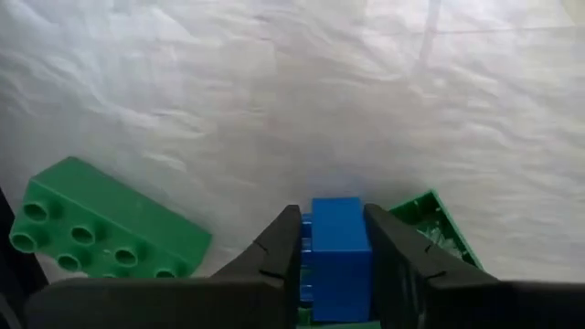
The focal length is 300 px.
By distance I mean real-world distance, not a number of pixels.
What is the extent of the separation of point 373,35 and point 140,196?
0.361ft

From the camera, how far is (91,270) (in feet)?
0.390

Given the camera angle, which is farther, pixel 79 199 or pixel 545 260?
pixel 545 260

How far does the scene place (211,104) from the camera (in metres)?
0.107

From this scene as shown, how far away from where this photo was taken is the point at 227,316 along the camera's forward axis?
0.036 m

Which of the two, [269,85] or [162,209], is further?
[162,209]

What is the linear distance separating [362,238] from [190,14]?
8.9 cm

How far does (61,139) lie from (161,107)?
0.149 feet

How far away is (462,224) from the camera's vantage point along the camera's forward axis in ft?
0.413

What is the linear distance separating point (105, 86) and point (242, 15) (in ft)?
0.185

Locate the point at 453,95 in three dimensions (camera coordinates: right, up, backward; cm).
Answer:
(5.5, 2.5, -10.2)

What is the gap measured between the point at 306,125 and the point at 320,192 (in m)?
0.029

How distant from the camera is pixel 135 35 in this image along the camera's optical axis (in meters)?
0.097

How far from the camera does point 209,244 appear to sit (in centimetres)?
13.7

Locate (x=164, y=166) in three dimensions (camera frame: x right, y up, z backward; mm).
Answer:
(-53, 1, -120)

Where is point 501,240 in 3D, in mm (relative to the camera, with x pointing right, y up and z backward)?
(91, -32, -129)

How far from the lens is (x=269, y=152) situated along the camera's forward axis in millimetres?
115

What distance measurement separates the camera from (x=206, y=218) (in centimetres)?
13.0

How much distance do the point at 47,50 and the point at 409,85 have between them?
125 millimetres

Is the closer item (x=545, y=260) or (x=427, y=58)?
(x=427, y=58)

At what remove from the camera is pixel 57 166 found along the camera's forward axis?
4.40 inches
